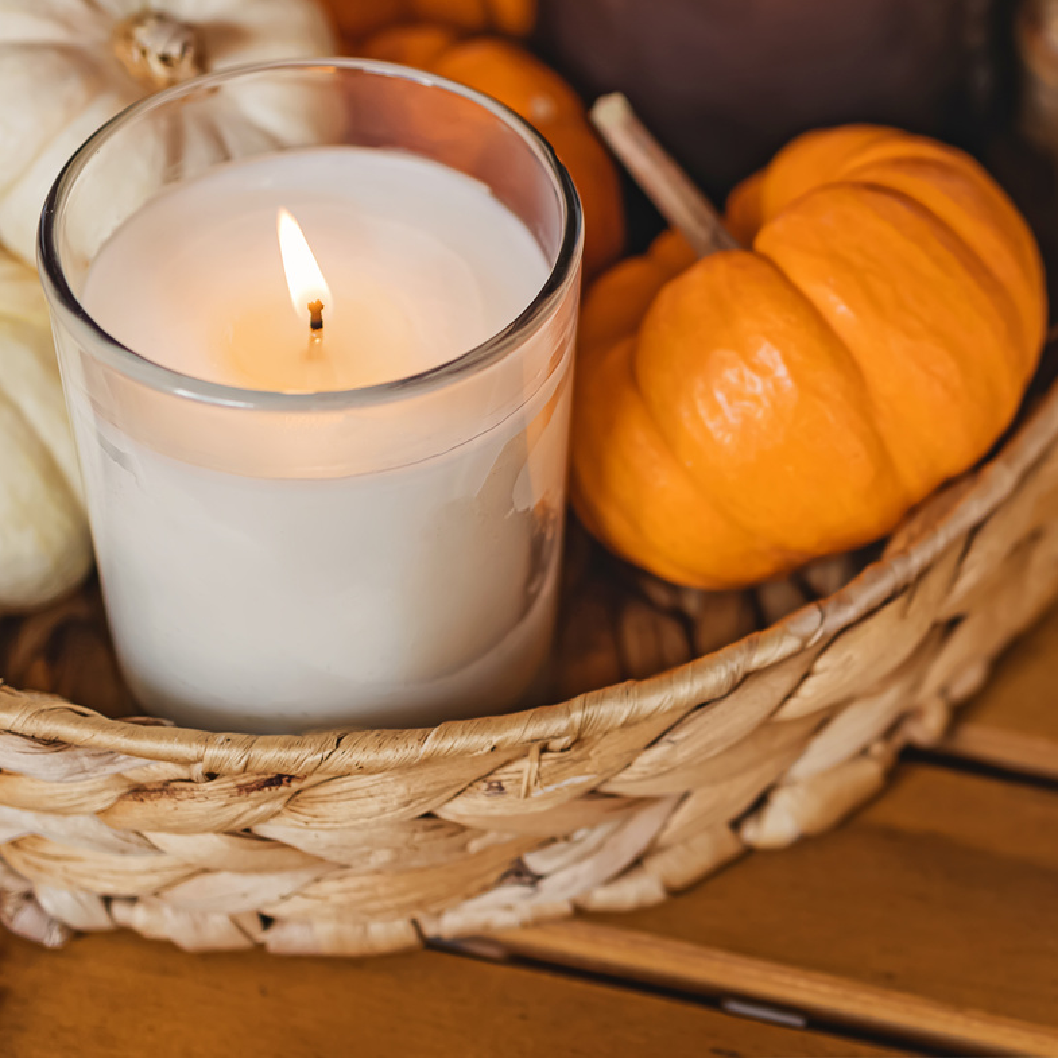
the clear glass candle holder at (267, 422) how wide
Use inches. 3.0 in
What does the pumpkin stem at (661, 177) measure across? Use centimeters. 0.7 cm
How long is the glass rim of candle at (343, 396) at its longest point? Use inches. 3.0 in
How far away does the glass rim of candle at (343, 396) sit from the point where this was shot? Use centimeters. 36.9 cm
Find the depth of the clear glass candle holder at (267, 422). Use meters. 0.374 m
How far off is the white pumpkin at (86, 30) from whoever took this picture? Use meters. 0.457 m
